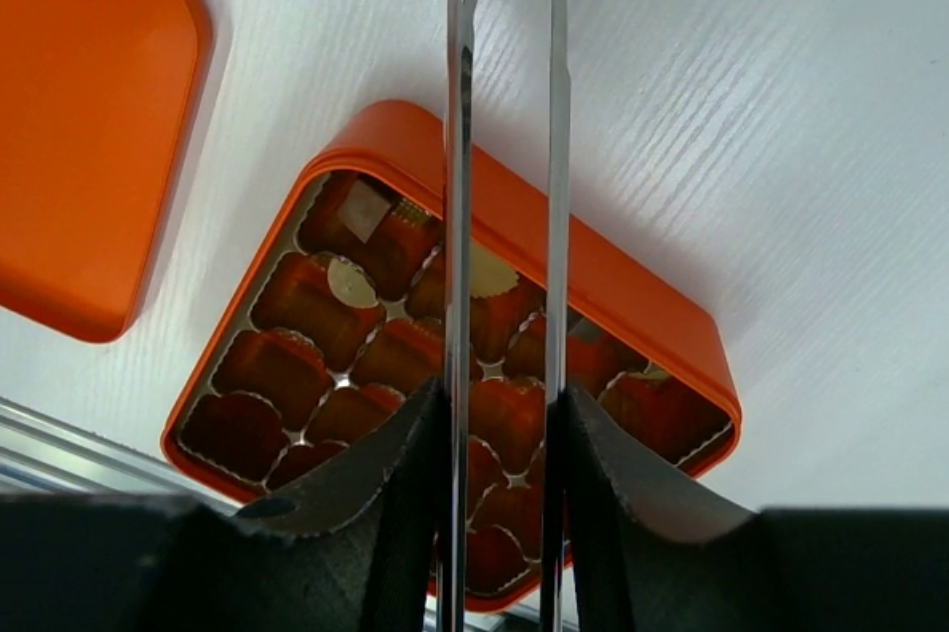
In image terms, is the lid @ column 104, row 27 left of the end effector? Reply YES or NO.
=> YES.
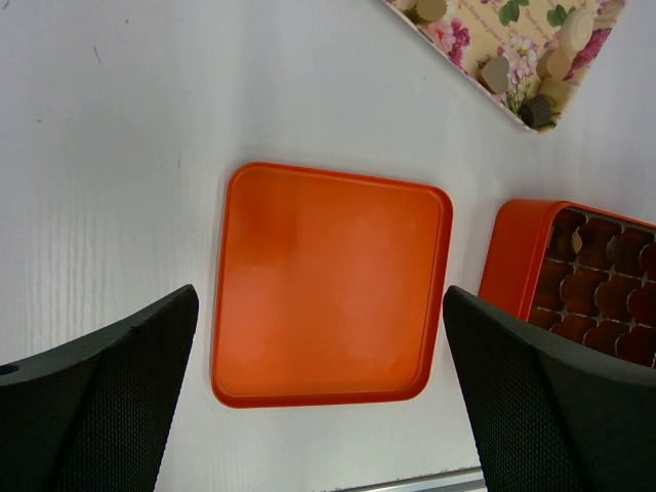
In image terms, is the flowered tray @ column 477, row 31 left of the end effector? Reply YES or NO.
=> NO.
